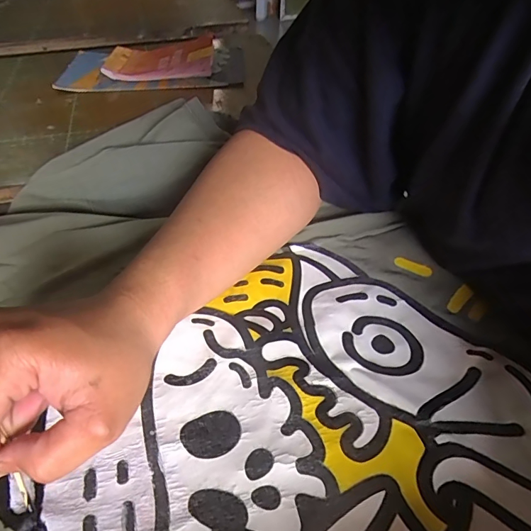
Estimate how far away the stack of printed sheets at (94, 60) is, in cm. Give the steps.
Endpoints: (58, 77), (245, 70)
Real span ≈ 28.3 cm
Span in pixels = √((245 - 58)² + (77 - 70)²) = 187 px
Focal length ≈ 410 px
Distance from the camera = focal length × real span / span in pixels = 410 × 28.3 / 187 = 62.0 cm
